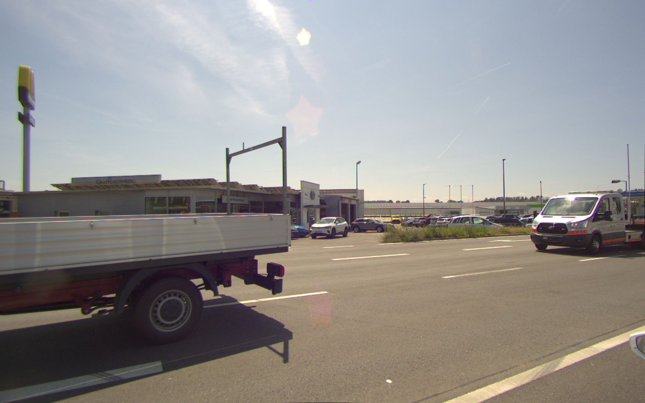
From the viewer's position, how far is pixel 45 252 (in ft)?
9.63

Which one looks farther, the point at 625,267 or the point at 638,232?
the point at 638,232

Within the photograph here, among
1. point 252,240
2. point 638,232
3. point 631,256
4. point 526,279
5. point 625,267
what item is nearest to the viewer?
point 252,240

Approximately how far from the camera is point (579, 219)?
468 inches

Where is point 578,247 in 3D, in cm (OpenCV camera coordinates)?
(987, 163, 1285)

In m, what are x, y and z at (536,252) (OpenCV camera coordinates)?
(7.38, 1.62, 11.53)

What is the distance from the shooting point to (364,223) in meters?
36.8

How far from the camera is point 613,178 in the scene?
3016 centimetres

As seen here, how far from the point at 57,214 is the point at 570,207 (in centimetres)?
1667

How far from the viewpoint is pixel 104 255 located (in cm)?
320

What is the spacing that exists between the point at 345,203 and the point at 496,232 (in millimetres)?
28223

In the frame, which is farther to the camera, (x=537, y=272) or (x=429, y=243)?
(x=429, y=243)

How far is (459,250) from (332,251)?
4.66 m

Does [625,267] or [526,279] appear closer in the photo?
[526,279]

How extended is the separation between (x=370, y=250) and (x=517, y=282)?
18.9ft

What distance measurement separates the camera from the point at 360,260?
9.73 metres

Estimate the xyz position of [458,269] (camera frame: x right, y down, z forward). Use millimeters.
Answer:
(3271, 1558, 8122)

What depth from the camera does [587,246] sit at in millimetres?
11937

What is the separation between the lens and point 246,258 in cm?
460

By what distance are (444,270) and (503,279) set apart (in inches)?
52.9

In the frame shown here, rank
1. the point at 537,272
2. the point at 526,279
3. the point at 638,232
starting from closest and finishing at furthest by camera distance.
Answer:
the point at 526,279 < the point at 537,272 < the point at 638,232

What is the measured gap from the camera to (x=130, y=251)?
11.0 ft

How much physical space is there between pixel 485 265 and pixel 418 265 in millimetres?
1756
